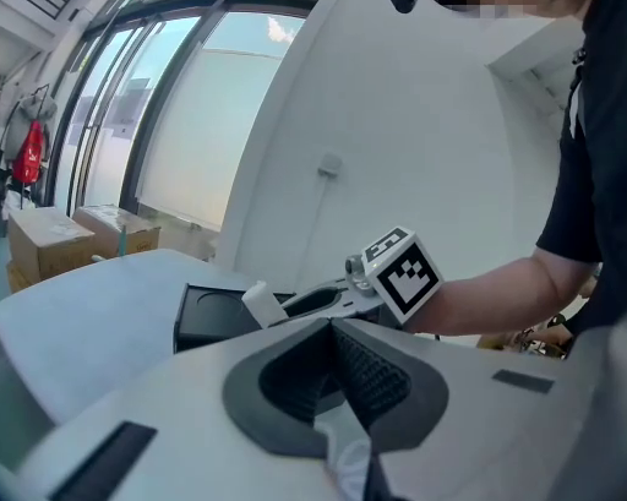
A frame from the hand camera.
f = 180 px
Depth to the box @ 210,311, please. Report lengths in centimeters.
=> 30.5 cm.
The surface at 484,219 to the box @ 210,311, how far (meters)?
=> 1.281 m.
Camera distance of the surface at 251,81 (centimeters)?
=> 90.8 cm.
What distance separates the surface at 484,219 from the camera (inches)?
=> 31.5 in.
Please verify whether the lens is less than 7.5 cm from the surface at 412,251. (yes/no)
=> No.
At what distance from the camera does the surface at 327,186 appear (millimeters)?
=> 756 mm.
